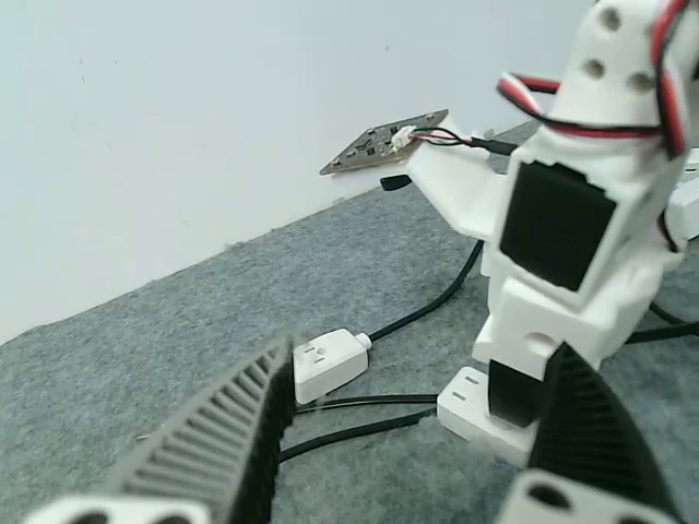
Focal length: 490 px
**Along the viewing direction, how far away is the wall located at x=163, y=109 in centimetres? Use a full sentence.**
The z-distance from the camera to the wall located at x=163, y=109 is 41.1cm.

**Is the spot at pixel x=121, y=181 further away from the camera than the spot at pixel x=505, y=341? Reply YES or NO.**
YES.

**Which object lies further away from the lens, the spot at pixel x=395, y=455 or the spot at pixel x=270, y=111? Use a full sentence.**
Looking at the spot at pixel x=395, y=455 and the spot at pixel x=270, y=111, the one further back is the spot at pixel x=270, y=111.

**Q: distance between the wall located at x=163, y=109 and the spot at pixel x=121, y=181 in centimetres? Use a full sentence.**
The Euclidean distance from the wall located at x=163, y=109 to the spot at pixel x=121, y=181 measures 7.0cm.

**Find the distance between the spot at pixel x=258, y=122 and the spot at pixel x=126, y=51. I need it in centimetres. Use a full sentence.**
The distance of the spot at pixel x=258, y=122 from the spot at pixel x=126, y=51 is about 11.7cm.

**Distance of the spot at pixel x=126, y=51 from the lens in centimetres? Use a full sentence.**
The camera is separated from the spot at pixel x=126, y=51 by 38.4cm.

**In the actual world, the spot at pixel x=505, y=341 is how far from the spot at pixel x=395, y=455 in centimetres? Use a full sentence.**
The 3D distance between the spot at pixel x=505, y=341 and the spot at pixel x=395, y=455 comes to 11.6cm.

